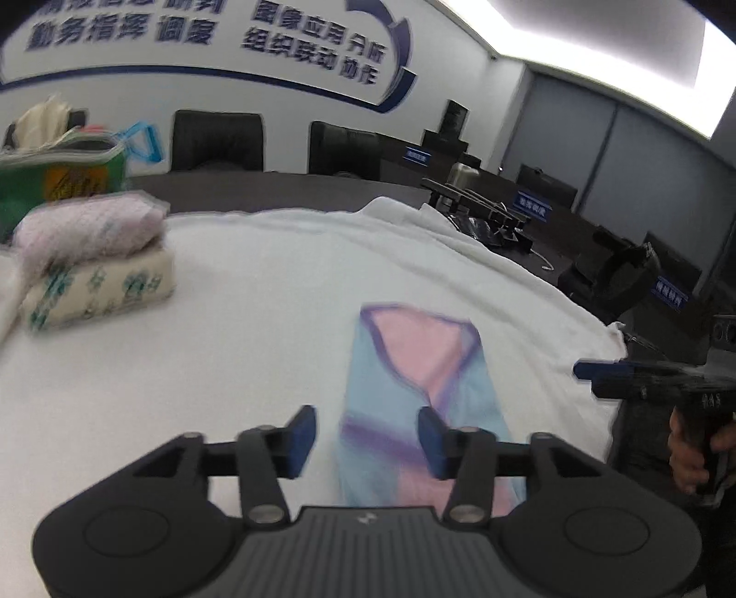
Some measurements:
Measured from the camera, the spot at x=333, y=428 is 0.264 metres away.
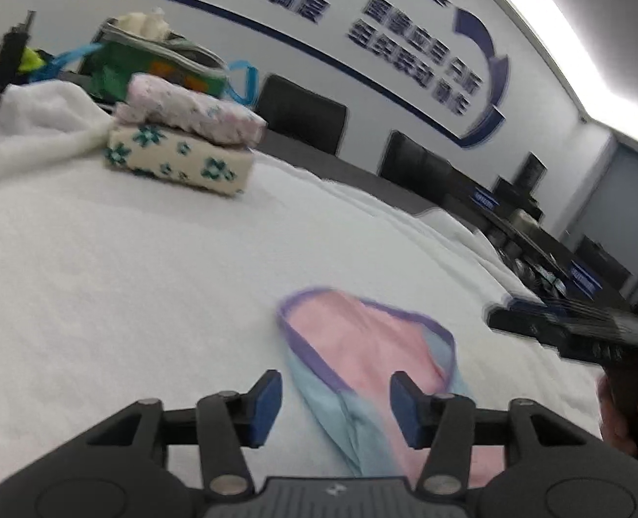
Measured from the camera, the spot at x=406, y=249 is 0.609 metres away.
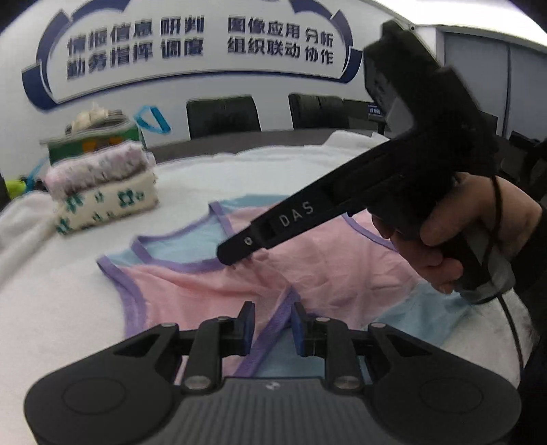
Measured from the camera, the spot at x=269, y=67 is 2.301 metres away.
